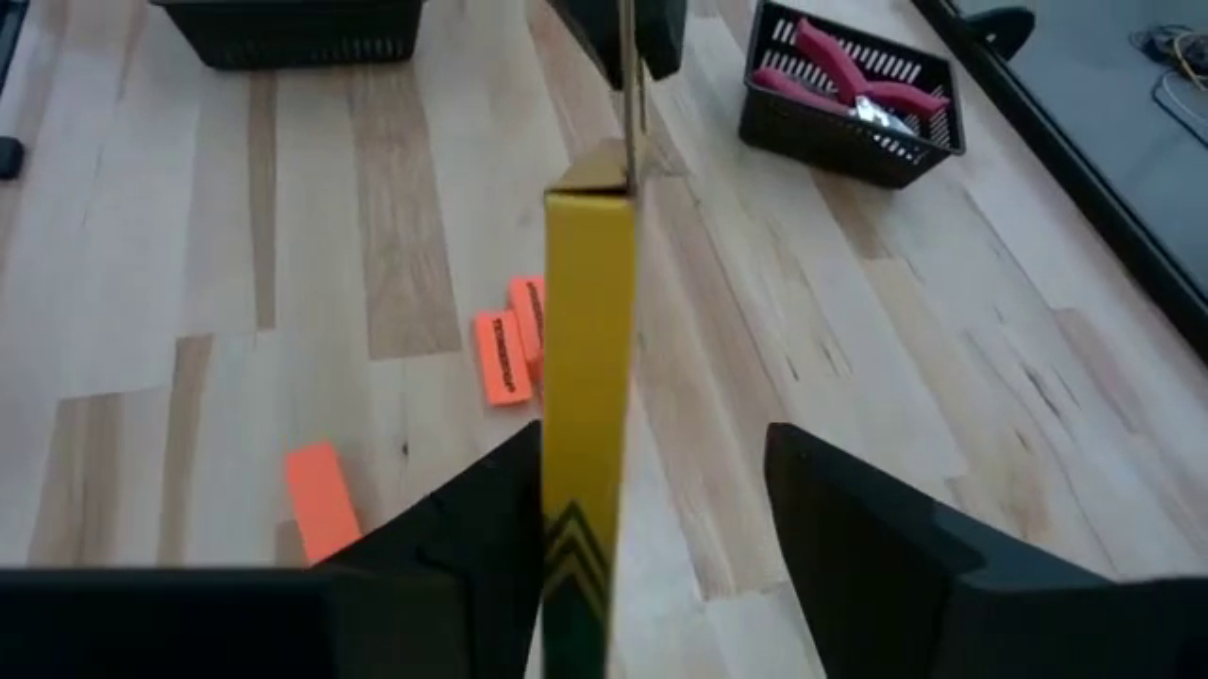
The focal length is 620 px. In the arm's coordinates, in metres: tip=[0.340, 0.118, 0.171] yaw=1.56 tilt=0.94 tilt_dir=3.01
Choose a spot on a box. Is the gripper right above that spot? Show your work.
Box: pixel (589, 378)
Where the gripper would land: (559, 619)
Offset right in the image ≈ -0.019 m (as if seen from straight overhead; perspective puts the point's pixel right of the landing spot)
Offset up in the image ≈ -0.012 m (as if seen from straight overhead; perspective puts the point's pixel above the landing spot)
Image right, in the arm's axes = (cos(yaw), sin(yaw)) = (cos(1.56), sin(1.56)) = (0.011, 1.000)
Image up, in the arm's axes = (-sin(yaw), cos(yaw)) = (-1.000, 0.011)
Move = offset right × image right + offset up × image up = -0.019 × (0.011, 1.000) + (-0.012) × (-1.000, 0.011) = (0.012, -0.019) m
New position = tip + move = (0.340, 0.118) + (0.012, -0.019) = (0.352, 0.099) m
Distance to move = √(0.012² + (-0.019)²) = 0.022 m
Lined up (within 0.02 m)? 0.022 ≥ 0.02, so no
